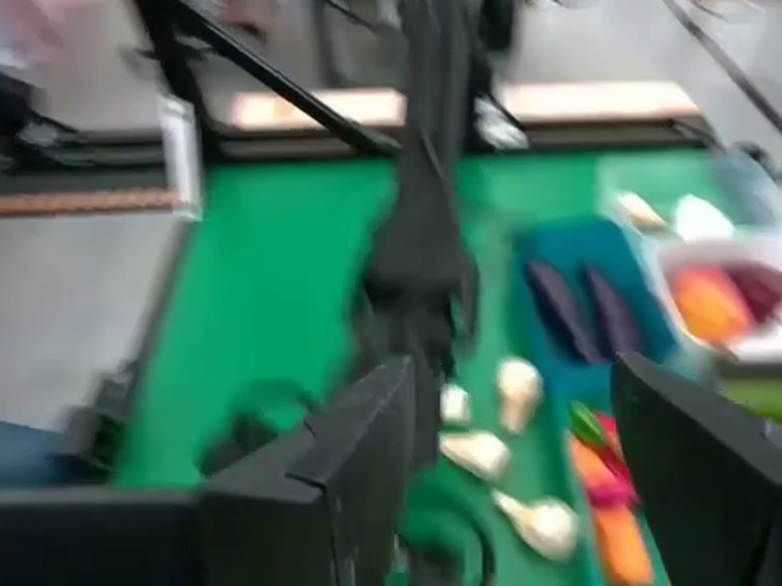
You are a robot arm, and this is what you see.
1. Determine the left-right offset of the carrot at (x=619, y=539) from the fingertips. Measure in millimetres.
Right by 115 millimetres.
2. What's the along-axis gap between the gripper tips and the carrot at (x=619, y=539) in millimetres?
219 millimetres.
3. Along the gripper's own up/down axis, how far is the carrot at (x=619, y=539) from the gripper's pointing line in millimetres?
Down by 266 millimetres.
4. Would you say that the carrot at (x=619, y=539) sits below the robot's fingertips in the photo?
Yes.
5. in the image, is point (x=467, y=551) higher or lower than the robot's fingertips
Lower.
